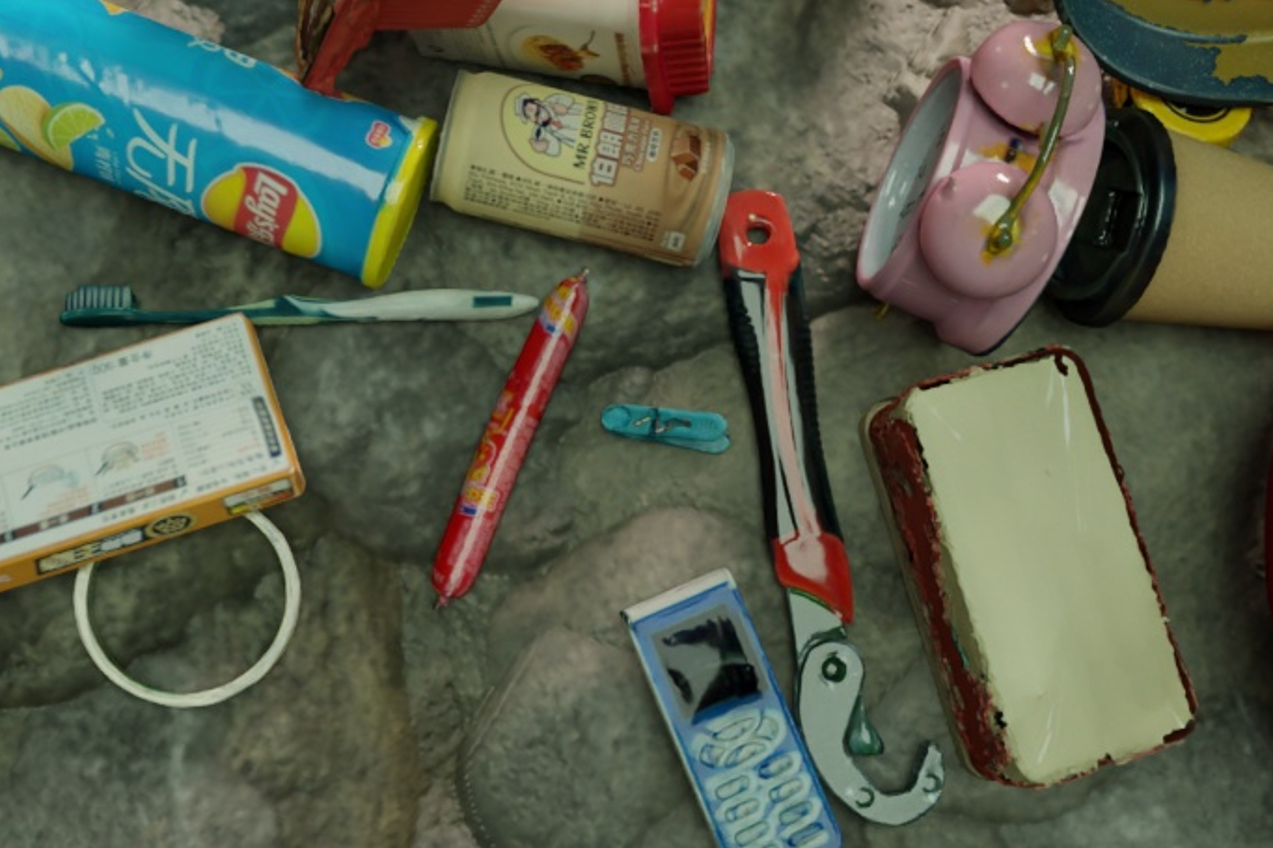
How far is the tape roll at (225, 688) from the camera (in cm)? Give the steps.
Opposite edges: (83, 648), (301, 578)
Real span ≈ 9.0 cm
Span in the image = sqrt((301 - 83)^2 + (648 - 578)^2) = 229 px
Focal length ≈ 1710 px
Depth = focal length * real span / span in the image = 1710 * 9.0 / 229 = 67.2 cm
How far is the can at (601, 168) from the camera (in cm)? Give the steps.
Opposite edges: (441, 132), (726, 203)
Real span ≈ 12.0 cm
Span in the image = sqrt((726 - 441)^2 + (203 - 132)^2) = 294 px
Depth = focal length * real span / span in the image = 1710 * 12.0 / 294 = 69.8 cm
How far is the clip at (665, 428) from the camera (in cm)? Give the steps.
Opposite edges: (600, 415), (729, 436)
Real span ≈ 5.4 cm
Span in the image = sqrt((729 - 600)^2 + (436 - 415)^2) = 131 px
Depth = focal length * real span / span in the image = 1710 * 5.4 / 131 = 70.5 cm
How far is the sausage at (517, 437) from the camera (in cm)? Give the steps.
Opposite edges: (575, 275), (439, 604)
Real span ≈ 14.6 cm
Span in the image = sqrt((575 - 439)^2 + (604 - 275)^2) = 356 px
Depth = focal length * real span / span in the image = 1710 * 14.6 / 356 = 70.1 cm
